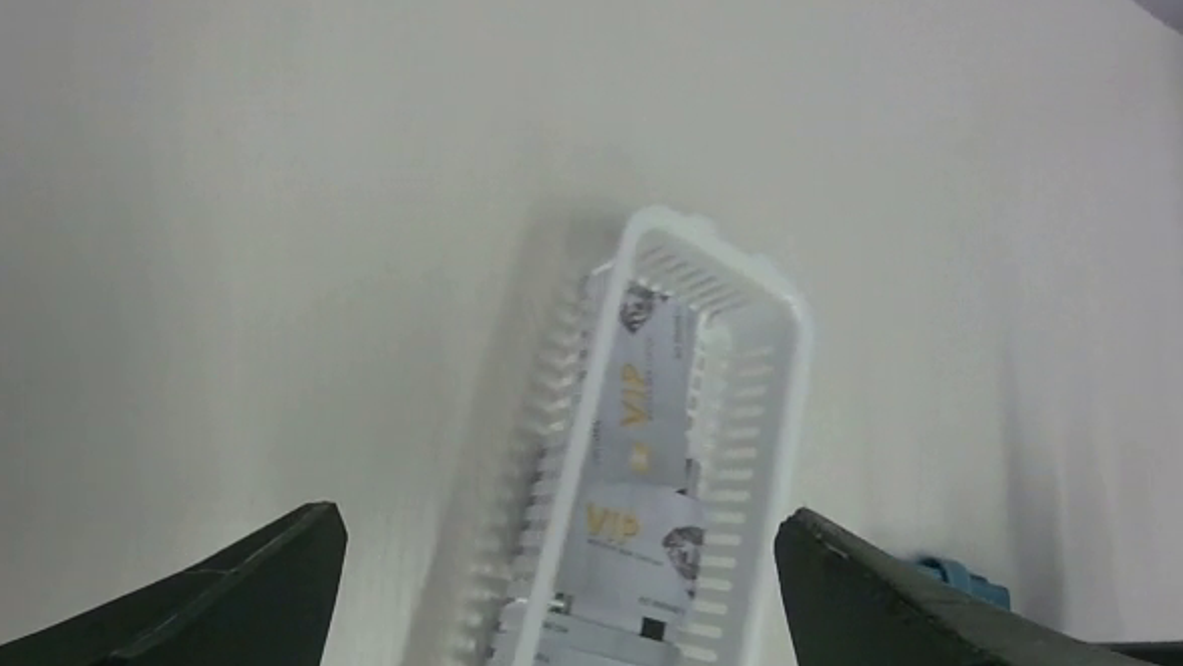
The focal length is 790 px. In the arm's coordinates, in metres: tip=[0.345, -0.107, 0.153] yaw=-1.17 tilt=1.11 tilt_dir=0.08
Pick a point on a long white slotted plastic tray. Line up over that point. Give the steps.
Long white slotted plastic tray: pixel (755, 326)
Where the gripper would land: (337, 536)
Gap right in the image: about 0.179 m
Gap up in the image: about 0.095 m
Image right, in the arm's axes = (cos(yaw), sin(yaw)) = (cos(-1.17), sin(-1.17)) = (0.390, -0.921)
Image up, in the arm's axes = (-sin(yaw), cos(yaw)) = (0.921, 0.390)
Move = gap right * image right + gap up * image up = 0.179 * (0.390, -0.921) + 0.095 * (0.921, 0.390) = (0.157, -0.128) m
Goal = tip + move = (0.345, -0.107) + (0.157, -0.128) = (0.502, -0.235) m
Length of the move = sqrt(0.157^2 + (-0.128)^2) = 0.203 m
Lined up before moving (within 0.02 m)? 0.203 >= 0.02, so no
